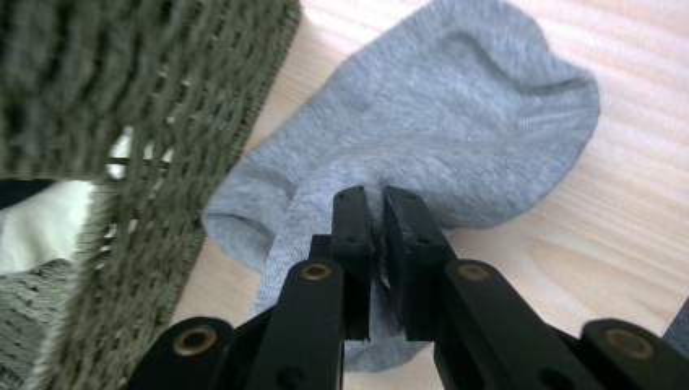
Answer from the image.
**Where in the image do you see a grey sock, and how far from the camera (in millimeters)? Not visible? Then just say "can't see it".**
(455, 122), 135 mm

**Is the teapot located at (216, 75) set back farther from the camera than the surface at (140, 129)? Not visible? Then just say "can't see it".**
can't see it

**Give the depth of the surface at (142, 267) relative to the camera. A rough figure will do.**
136 mm

